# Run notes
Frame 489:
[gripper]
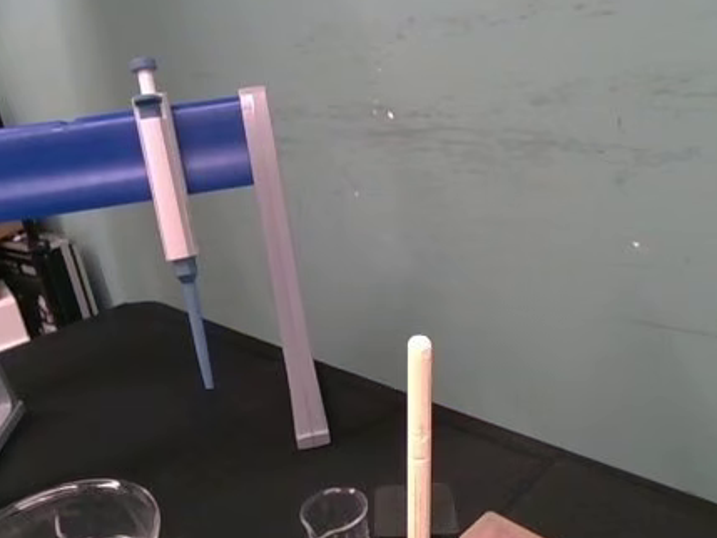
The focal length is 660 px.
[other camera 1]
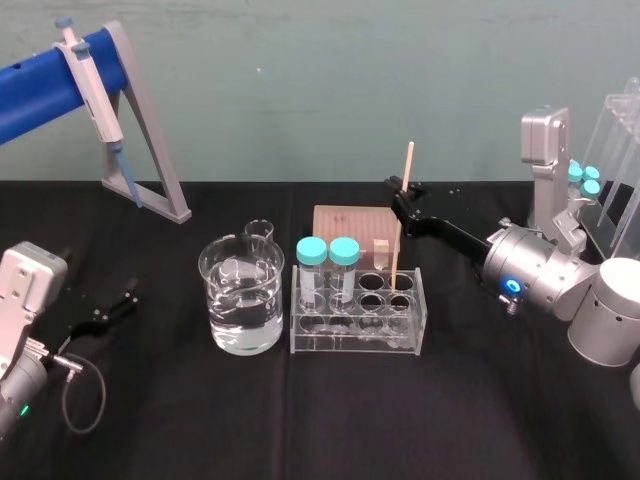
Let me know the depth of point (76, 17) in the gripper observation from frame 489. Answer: 132.9 cm
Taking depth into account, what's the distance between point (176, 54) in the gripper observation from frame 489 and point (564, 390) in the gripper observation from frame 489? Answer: 82.9 cm
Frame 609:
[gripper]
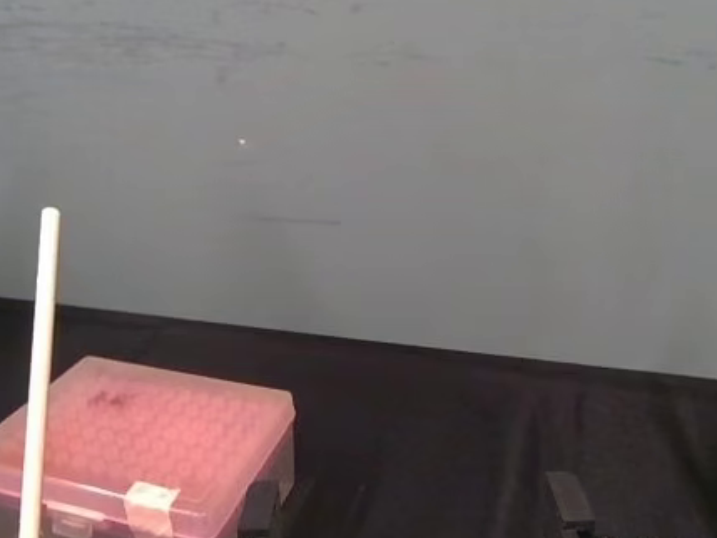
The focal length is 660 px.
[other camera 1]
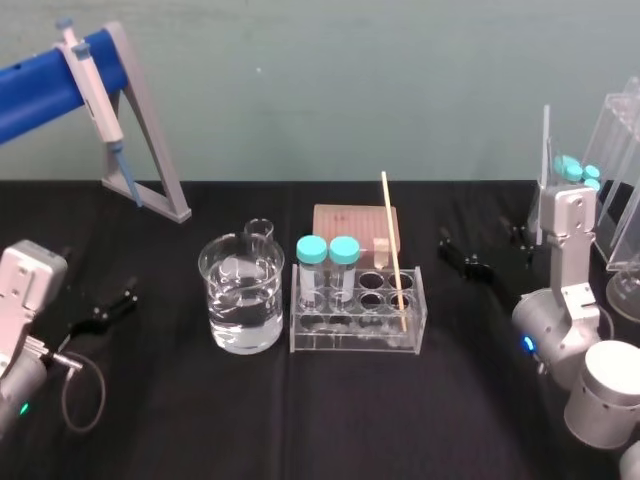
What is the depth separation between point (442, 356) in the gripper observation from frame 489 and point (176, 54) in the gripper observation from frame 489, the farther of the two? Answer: 18.7 cm
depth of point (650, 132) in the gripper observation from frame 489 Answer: 62.7 cm
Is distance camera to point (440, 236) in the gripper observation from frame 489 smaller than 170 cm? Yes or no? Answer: yes
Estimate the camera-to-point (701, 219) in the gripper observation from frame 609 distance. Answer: 62.7 cm
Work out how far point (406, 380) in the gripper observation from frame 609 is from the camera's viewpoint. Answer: 41.0 cm
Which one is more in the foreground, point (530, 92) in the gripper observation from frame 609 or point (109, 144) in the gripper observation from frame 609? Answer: point (530, 92) in the gripper observation from frame 609
